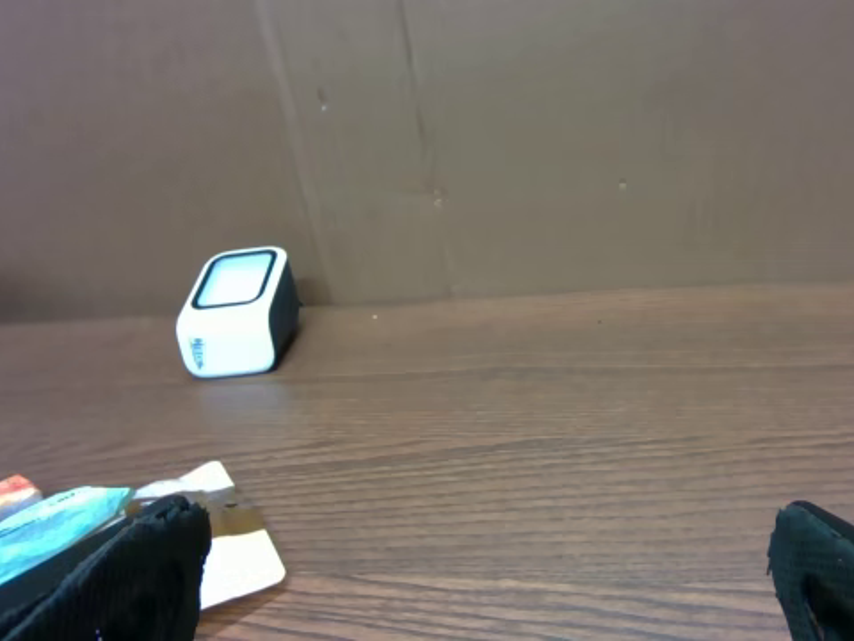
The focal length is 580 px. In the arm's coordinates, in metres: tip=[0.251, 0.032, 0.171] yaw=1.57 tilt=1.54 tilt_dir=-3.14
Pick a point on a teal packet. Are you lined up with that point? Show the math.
Teal packet: pixel (40, 531)
Where the gripper would land, going straight down: below the picture
Error right in the picture ≈ -0.271 m
Error up in the picture ≈ 0.157 m
Picture right, in the arm's axes = (cos(yaw), sin(yaw)) = (cos(1.57), sin(1.57)) = (0.001, 1.000)
Picture up, in the arm's axes = (-sin(yaw), cos(yaw)) = (-1.000, 0.001)
Move = error right × picture right + error up × picture up = -0.271 × (0.001, 1.000) + 0.157 × (-1.000, 0.001) = (-0.157, -0.271) m
Target = tip + move = (0.251, 0.032) + (-0.157, -0.271) = (0.094, -0.239) m
Distance to move = √((-0.157)² + (-0.271)²) = 0.313 m
Lined up (within 0.02 m)? 0.313 ≥ 0.02, so no
